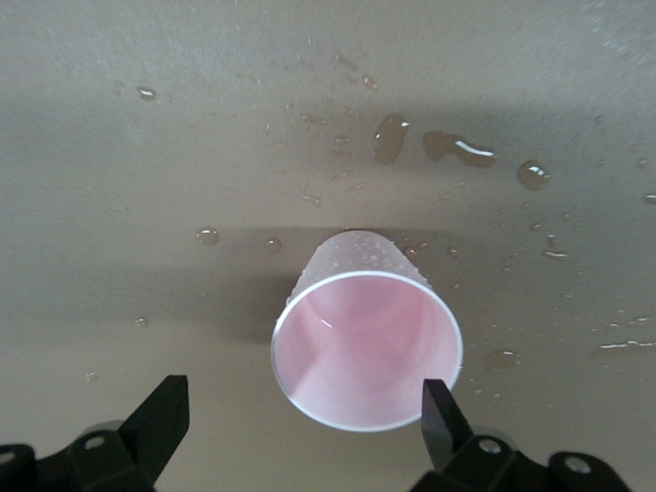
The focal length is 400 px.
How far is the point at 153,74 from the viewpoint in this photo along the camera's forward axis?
0.198 meters

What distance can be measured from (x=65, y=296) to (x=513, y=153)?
276 mm

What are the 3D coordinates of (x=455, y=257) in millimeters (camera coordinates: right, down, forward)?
(74, 4, 237)

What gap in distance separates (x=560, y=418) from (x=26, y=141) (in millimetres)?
380

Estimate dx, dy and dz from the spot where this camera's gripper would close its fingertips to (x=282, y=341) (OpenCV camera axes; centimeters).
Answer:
(-1.1, -2.3, 0.7)

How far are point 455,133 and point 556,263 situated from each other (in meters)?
0.103

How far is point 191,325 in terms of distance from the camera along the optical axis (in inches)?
9.88

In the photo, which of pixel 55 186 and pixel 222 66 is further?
pixel 55 186

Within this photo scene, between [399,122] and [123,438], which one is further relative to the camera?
[399,122]

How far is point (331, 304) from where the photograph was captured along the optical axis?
9.54 inches

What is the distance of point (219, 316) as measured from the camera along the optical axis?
24.9 cm

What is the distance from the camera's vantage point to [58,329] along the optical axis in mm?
251

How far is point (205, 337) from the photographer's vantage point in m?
0.254

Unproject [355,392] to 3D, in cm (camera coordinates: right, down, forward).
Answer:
(1.2, 6.9, 19.3)

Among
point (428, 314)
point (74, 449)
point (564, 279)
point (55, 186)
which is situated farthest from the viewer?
point (564, 279)

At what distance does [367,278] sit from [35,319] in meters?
0.210

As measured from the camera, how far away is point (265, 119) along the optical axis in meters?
0.207

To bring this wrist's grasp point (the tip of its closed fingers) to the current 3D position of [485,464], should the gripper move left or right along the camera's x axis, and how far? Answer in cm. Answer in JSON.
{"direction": "right", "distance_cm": 4.8}

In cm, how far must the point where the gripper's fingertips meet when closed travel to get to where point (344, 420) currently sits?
2.6

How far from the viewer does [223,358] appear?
0.854 ft

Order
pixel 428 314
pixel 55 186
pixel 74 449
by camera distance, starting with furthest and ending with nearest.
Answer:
pixel 55 186 → pixel 428 314 → pixel 74 449

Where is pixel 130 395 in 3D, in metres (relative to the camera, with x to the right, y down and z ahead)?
(-0.137, 0.099, 0.270)

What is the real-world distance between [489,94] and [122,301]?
24.2 cm

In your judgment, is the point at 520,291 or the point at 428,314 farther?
the point at 520,291

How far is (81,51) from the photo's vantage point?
194 millimetres

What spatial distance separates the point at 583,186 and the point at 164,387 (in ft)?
0.765

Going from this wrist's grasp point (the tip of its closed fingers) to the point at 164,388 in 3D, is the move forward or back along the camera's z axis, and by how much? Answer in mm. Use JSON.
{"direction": "back", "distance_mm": 29}
